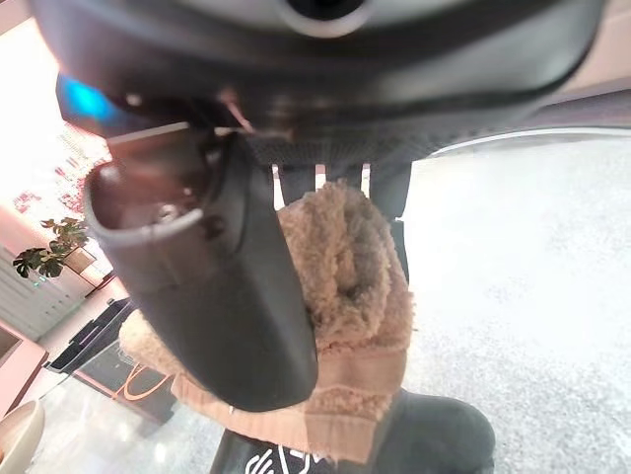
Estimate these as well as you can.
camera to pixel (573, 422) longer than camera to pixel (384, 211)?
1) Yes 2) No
1
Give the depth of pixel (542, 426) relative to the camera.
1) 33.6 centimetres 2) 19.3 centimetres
1
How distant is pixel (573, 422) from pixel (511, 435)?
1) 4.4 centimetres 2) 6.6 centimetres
2
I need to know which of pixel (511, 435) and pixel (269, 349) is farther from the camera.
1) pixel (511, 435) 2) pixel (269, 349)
1
